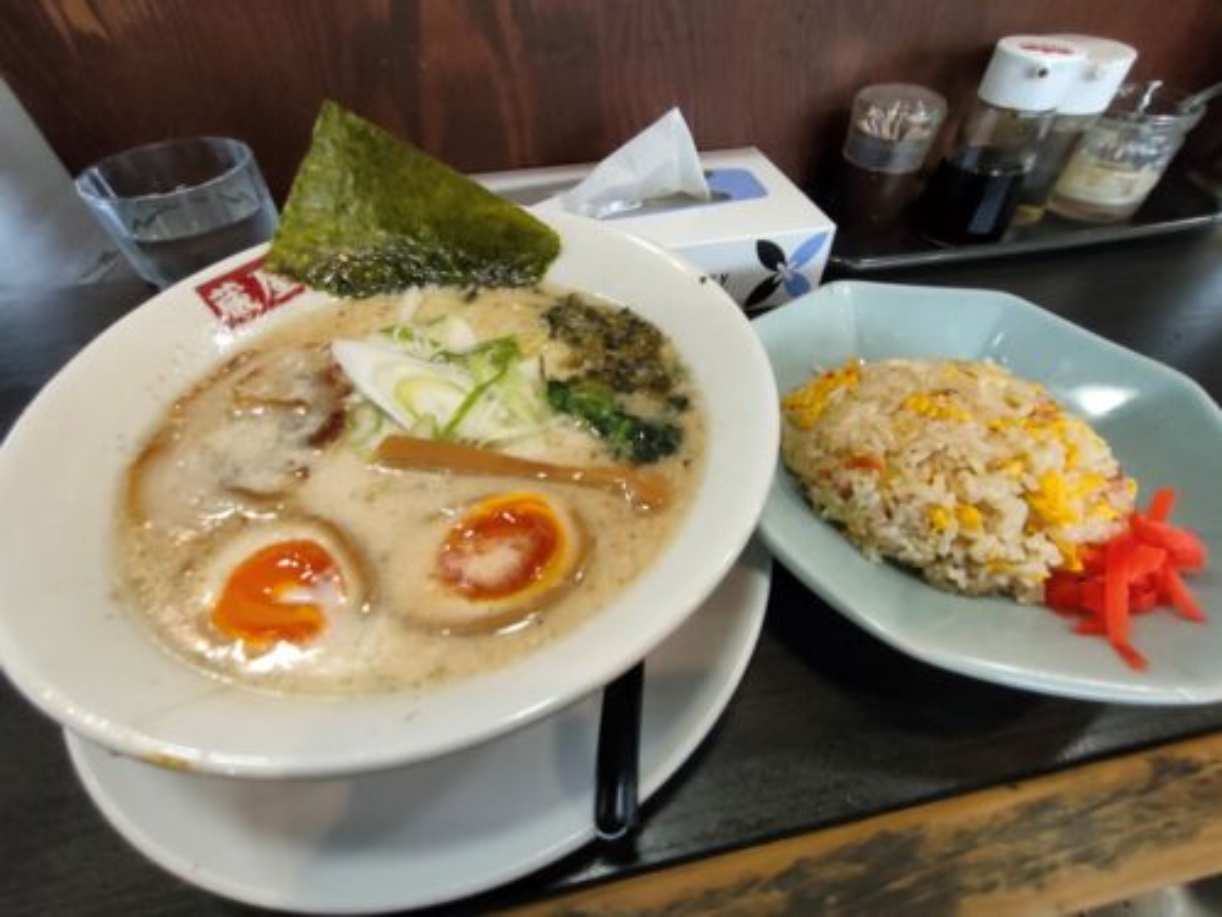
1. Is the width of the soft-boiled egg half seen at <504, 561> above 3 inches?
No.
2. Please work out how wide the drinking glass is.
3.4 inches.
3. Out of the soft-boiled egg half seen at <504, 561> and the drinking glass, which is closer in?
The soft-boiled egg half.
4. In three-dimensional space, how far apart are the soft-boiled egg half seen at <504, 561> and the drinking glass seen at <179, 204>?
10.2 inches.
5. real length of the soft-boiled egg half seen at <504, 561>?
2.1 inches.
